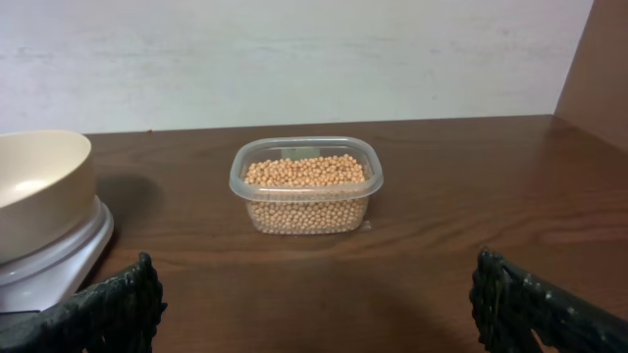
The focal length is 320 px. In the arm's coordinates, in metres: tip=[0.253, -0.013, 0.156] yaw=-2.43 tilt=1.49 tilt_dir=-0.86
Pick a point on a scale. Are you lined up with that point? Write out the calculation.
Scale: pixel (42, 277)
Spot straight below the gripper: below the picture
Error right in the picture: about -0.239 m
Error up in the picture: about 0.130 m
Picture right, in the arm's axes = (cos(yaw), sin(yaw)) = (cos(-2.43), sin(-2.43)) = (-0.757, -0.653)
Picture up, in the arm's axes = (-sin(yaw), cos(yaw)) = (0.653, -0.757)
Move = error right * picture right + error up * picture up = -0.239 * (-0.757, -0.653) + 0.130 * (0.653, -0.757) = (0.266, 0.058) m
Target = tip + move = (0.253, -0.013) + (0.266, 0.058) = (0.519, 0.045) m
Length of the move = sqrt(0.266^2 + 0.058^2) = 0.272 m
Lined up (within 0.02 m)? 0.272 >= 0.02, so no
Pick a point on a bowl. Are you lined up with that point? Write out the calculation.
Bowl: pixel (46, 172)
Spot straight below the gripper: below the picture
Error right in the picture: about -0.299 m
Error up in the picture: about 0.242 m
Picture right, in the arm's axes = (cos(yaw), sin(yaw)) = (cos(-2.43), sin(-2.43)) = (-0.757, -0.653)
Picture up, in the arm's axes = (-sin(yaw), cos(yaw)) = (0.653, -0.757)
Move = error right * picture right + error up * picture up = -0.299 * (-0.757, -0.653) + 0.242 * (0.653, -0.757) = (0.384, 0.012) m
Target = tip + move = (0.253, -0.013) + (0.384, 0.012) = (0.637, -0.001) m
Length of the move = sqrt(0.384^2 + 0.012^2) = 0.384 m
Lined up (within 0.02 m)? 0.384 >= 0.02, so no
